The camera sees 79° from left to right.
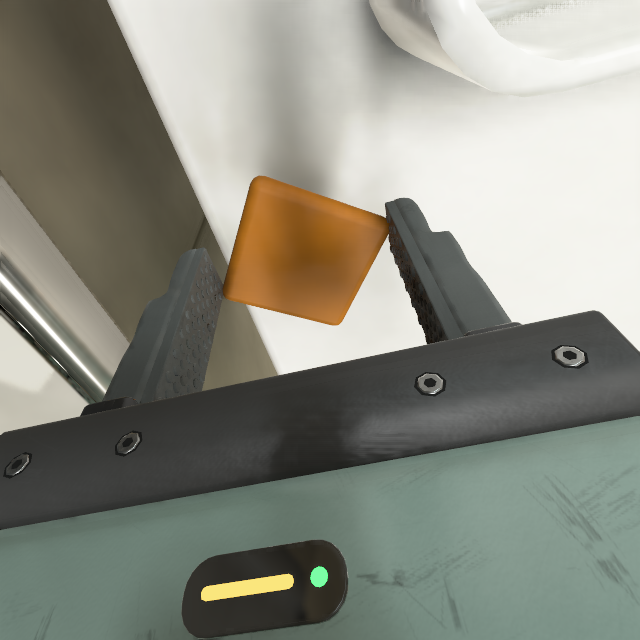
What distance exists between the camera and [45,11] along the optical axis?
0.26 metres

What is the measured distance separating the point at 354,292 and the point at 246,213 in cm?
5.2

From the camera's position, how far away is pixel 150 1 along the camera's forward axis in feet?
0.50

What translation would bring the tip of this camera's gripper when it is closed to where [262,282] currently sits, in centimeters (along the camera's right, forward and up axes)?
(-1.4, -0.1, -1.3)

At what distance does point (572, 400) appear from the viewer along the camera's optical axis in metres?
0.05

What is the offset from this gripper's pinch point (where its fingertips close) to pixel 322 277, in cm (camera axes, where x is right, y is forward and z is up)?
(0.9, 0.0, -1.2)

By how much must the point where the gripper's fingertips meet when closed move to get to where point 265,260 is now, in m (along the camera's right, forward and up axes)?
(-0.012, -0.007, -0.006)

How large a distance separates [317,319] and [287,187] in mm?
56

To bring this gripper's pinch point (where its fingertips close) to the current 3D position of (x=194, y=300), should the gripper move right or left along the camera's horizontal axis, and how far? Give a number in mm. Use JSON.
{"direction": "left", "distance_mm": 32}

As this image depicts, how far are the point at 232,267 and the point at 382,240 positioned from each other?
0.06 meters

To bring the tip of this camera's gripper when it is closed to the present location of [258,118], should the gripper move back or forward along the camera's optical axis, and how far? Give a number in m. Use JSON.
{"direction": "forward", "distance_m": 0.030}

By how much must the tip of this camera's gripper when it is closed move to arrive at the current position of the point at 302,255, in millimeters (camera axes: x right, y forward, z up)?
(1, -7, -4)

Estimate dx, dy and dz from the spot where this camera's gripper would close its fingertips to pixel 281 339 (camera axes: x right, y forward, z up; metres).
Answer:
(-0.019, 0.118, -0.041)

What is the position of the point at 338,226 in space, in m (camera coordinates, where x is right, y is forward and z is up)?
(0.006, 0.136, 0.033)

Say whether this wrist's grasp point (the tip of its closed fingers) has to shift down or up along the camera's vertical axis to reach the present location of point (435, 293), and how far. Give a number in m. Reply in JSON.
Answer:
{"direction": "down", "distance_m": 0.021}

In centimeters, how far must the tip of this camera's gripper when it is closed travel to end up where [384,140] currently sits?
8.1

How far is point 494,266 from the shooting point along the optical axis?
0.24 m

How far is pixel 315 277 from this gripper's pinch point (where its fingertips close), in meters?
0.01

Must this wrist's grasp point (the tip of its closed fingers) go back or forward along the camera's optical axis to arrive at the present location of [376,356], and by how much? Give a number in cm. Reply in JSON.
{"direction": "back", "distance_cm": 8.3}

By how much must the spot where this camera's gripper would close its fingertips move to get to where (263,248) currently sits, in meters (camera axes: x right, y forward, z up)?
(-0.012, -0.010, -0.002)
